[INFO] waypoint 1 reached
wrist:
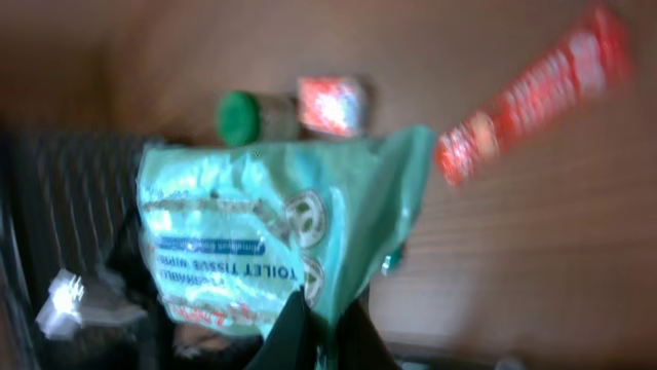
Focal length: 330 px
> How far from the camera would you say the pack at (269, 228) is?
roughly 91 millimeters
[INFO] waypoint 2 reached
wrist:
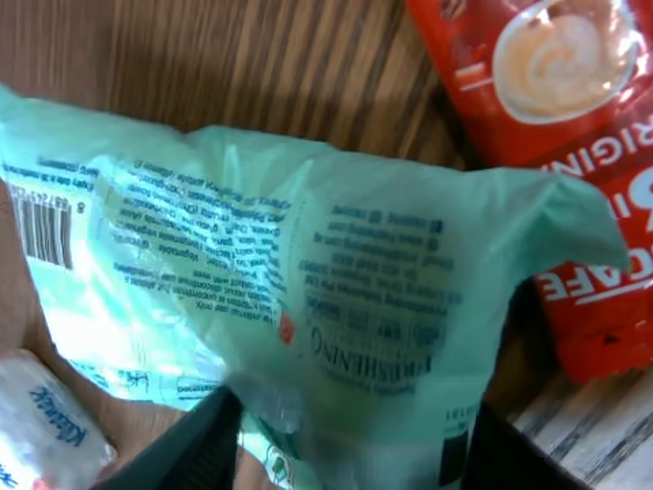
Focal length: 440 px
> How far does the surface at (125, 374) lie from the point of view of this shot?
roughly 98 millimeters
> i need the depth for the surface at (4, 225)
roughly 156 millimeters
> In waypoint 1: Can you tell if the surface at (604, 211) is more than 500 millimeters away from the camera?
no
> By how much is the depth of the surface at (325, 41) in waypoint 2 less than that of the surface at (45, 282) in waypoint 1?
339 millimeters
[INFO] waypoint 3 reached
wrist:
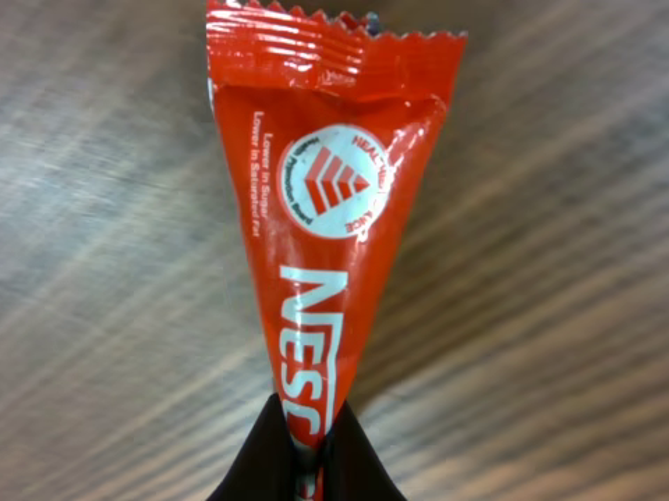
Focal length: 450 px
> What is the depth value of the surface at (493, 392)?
roughly 91 millimeters
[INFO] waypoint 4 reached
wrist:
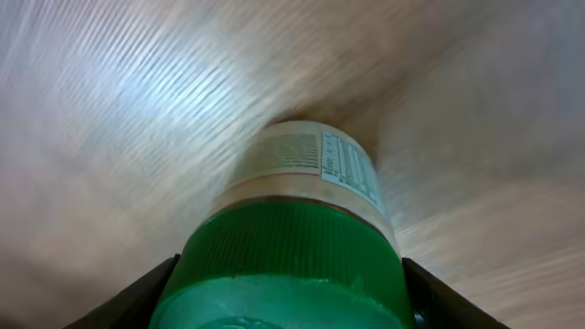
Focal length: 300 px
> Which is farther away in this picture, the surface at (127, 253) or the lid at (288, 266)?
the surface at (127, 253)
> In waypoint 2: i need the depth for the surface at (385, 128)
roughly 84 millimeters
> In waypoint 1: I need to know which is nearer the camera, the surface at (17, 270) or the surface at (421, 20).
the surface at (421, 20)
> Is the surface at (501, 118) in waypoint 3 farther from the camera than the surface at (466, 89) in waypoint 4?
no
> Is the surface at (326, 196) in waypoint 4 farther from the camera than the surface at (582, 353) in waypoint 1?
no
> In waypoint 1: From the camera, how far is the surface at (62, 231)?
roughly 448 millimeters
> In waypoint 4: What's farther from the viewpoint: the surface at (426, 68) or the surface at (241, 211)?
the surface at (426, 68)
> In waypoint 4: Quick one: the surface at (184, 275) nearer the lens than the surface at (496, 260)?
yes
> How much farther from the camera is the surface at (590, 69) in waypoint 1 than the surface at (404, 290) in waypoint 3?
168 millimeters
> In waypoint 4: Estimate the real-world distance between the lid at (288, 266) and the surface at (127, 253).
roughly 187 millimeters
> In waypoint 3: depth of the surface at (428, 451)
roughly 99 millimeters
